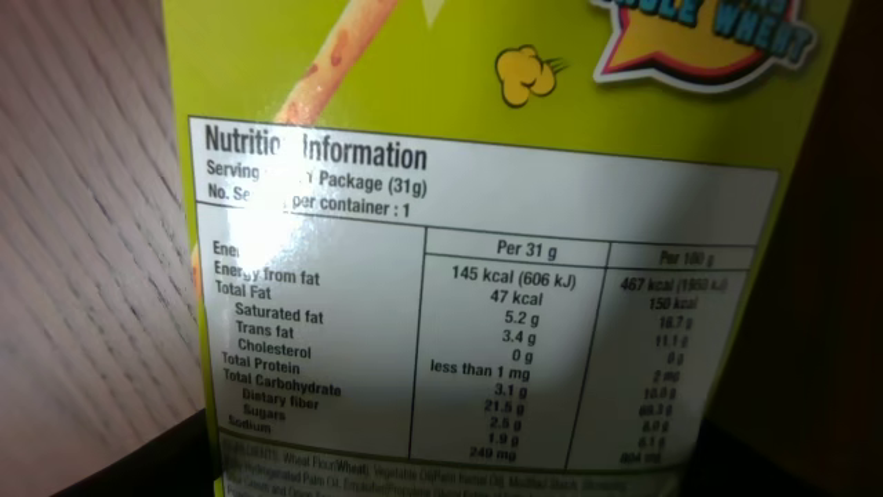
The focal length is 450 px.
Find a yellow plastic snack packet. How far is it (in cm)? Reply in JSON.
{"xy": [486, 171], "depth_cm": 5.3}
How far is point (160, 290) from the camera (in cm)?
10.9
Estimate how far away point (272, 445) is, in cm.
6.4
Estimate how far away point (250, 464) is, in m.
0.066
